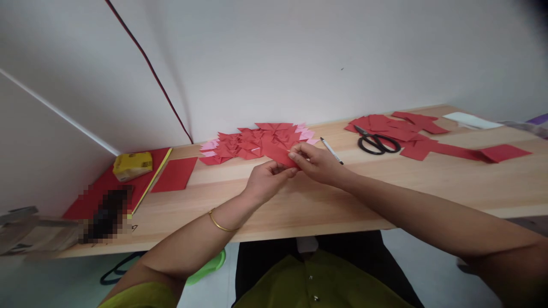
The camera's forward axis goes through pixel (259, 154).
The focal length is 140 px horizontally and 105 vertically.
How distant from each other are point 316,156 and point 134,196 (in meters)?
0.503

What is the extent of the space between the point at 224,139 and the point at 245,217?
322 millimetres

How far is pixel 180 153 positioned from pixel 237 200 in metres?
0.360

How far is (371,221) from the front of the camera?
24.7 cm

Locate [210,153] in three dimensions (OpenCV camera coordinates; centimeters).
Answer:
(-16.1, -0.3, 44.2)

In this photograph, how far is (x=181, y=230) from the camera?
0.749 ft

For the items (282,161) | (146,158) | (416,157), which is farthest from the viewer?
(146,158)

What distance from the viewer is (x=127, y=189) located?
404 millimetres

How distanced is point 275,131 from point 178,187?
14.13 inches

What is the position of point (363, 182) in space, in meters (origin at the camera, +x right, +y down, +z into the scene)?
(0.167, 0.061, 0.219)

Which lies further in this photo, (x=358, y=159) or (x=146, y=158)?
(x=146, y=158)

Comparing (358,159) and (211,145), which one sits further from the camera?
(211,145)

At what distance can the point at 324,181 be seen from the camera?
0.770 ft

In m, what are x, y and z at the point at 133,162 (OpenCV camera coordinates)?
(-0.412, 0.038, 0.440)

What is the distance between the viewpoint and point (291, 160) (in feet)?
0.895

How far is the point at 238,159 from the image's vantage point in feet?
1.353

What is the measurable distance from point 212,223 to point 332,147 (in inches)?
14.54

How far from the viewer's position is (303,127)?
1.526ft

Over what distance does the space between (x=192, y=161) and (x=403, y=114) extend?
27.73 inches

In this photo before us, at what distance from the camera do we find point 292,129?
17.29 inches

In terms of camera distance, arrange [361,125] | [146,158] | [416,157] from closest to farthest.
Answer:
[416,157], [361,125], [146,158]

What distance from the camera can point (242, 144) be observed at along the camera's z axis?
0.426 meters

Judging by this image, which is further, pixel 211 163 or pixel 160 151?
pixel 160 151
